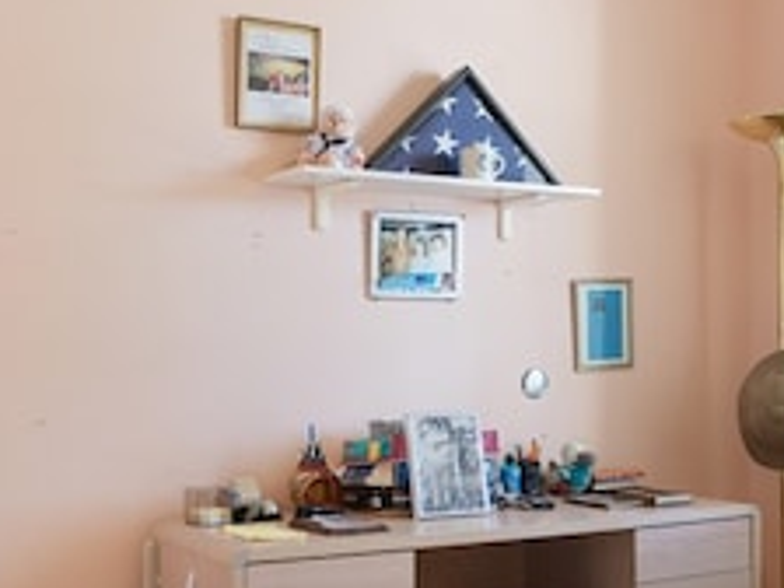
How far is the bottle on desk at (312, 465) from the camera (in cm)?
281.6
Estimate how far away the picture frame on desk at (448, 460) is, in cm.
278.3
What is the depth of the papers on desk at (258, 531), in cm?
247.5
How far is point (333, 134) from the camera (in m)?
2.809
